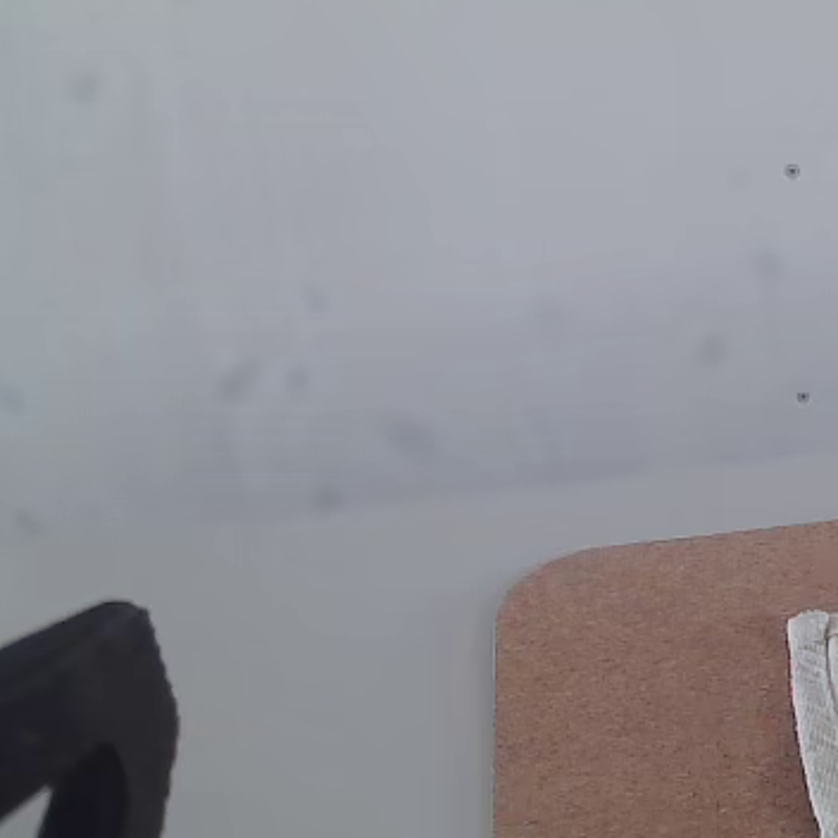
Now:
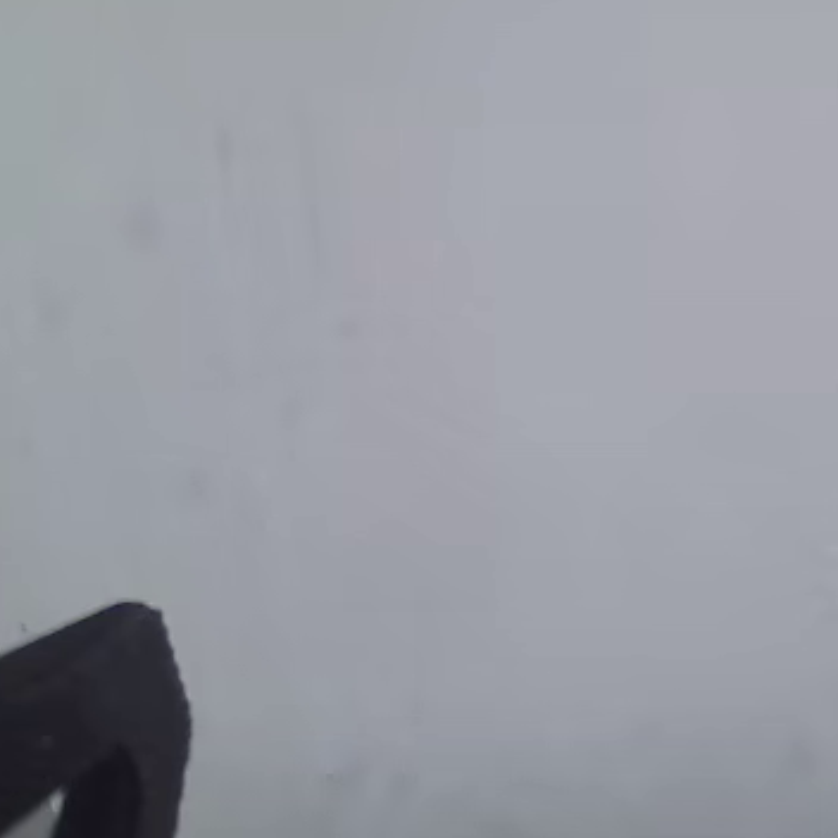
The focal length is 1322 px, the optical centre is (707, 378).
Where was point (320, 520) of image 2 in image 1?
[200, 101]
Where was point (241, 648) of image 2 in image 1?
[123, 249]
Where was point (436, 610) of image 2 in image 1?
[321, 185]
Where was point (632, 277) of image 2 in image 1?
out of view
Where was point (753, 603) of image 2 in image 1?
[653, 161]
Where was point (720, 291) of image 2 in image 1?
out of view
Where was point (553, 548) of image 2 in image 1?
[441, 110]
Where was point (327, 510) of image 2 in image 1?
[207, 90]
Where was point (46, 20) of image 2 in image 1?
out of view
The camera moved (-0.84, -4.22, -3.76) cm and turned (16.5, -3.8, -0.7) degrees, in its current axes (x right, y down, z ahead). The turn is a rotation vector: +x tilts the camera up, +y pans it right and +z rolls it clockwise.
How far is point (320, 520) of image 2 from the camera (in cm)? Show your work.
Match in image 1: (200, 101)
Lens distortion: too large to triangulate
Depth by eye ≈ 74.4 cm
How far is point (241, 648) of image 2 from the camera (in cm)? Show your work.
Match in image 1: (123, 249)
Lens distortion: too large to triangulate
Depth by eye ≈ 76.0 cm
